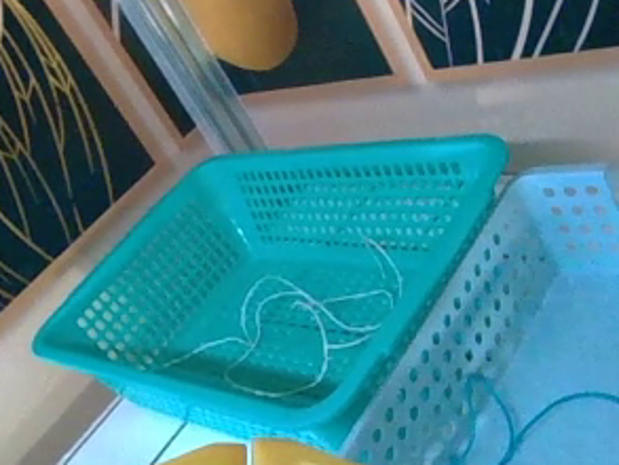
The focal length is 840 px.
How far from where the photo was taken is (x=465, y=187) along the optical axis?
2.038 ft

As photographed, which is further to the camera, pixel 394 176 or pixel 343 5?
pixel 343 5

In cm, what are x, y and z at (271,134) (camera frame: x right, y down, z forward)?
(-4.3, -10.8, 90.9)

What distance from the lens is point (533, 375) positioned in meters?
0.55

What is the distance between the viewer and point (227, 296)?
79.5 centimetres

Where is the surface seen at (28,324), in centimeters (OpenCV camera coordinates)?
(-26.8, 8.8, 78.1)

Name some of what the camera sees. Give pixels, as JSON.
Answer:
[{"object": "whitish cable", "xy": [294, 309]}, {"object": "blue cable", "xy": [584, 396]}]

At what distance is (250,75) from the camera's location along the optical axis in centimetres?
85.8

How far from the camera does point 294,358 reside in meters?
0.68

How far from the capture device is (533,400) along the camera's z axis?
53.4cm

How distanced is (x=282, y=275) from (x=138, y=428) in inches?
7.32

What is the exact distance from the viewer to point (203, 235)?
0.80 meters

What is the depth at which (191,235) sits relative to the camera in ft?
2.61

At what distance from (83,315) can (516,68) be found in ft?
1.36

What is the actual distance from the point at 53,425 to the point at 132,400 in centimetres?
12.1

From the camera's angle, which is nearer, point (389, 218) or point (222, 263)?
point (389, 218)

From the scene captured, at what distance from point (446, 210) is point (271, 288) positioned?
199 millimetres

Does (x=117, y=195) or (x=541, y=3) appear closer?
(x=541, y=3)
